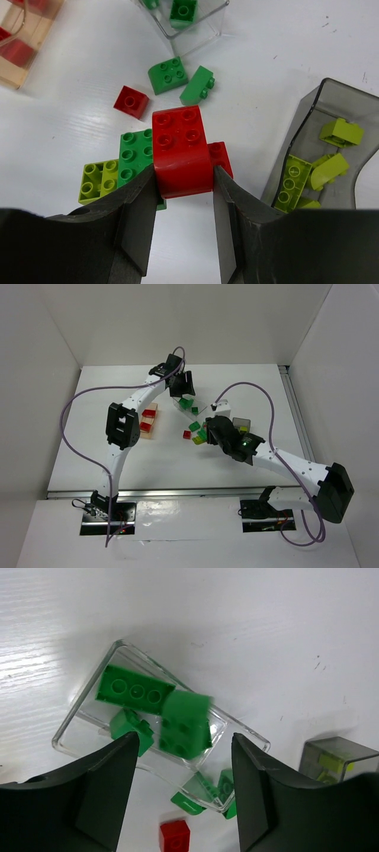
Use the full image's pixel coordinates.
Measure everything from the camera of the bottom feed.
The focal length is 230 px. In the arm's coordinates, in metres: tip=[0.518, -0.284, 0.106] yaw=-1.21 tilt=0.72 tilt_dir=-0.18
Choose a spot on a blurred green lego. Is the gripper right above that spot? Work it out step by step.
Blurred green lego: pixel (185, 725)
Going straight down, the gripper lands at: (154, 713)
Offset right in the picture ≈ 0.021 m
Offset up in the picture ≈ -0.009 m
Picture right, in the arm's axes = (cos(yaw), sin(yaw)) = (cos(-1.21), sin(-1.21)) = (0.353, -0.936)
Picture up, in the arm's axes = (-sin(yaw), cos(yaw)) = (0.936, 0.353)
Move = offset right × picture right + offset up × picture up = 0.021 × (0.353, -0.936) + (-0.009) × (0.936, 0.353) = (-0.001, -0.023) m
New position = tip + move = (0.518, -0.284) + (-0.001, -0.023) = (0.517, -0.307) m
Length of the move = √((-0.001)² + (-0.023)²) = 0.023 m
Lined up (within 0.02 m)? 0.023 ≥ 0.02, so no
